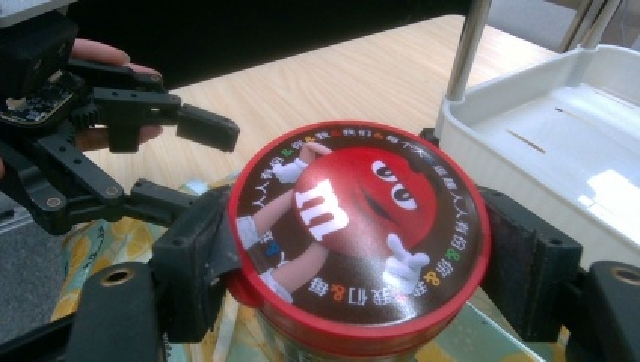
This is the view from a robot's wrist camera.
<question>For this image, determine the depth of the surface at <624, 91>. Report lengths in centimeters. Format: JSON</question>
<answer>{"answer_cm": 29.5}</answer>
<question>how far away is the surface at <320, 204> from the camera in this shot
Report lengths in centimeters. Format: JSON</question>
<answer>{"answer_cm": 8.0}</answer>
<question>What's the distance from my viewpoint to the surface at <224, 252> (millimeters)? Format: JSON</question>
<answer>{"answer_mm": 74}</answer>
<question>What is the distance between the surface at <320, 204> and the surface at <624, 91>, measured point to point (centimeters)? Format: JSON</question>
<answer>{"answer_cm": 36.0}</answer>
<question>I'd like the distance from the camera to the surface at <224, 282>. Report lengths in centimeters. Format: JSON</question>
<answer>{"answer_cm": 7.8}</answer>
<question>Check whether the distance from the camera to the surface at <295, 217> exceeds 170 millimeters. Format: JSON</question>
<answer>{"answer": false}</answer>
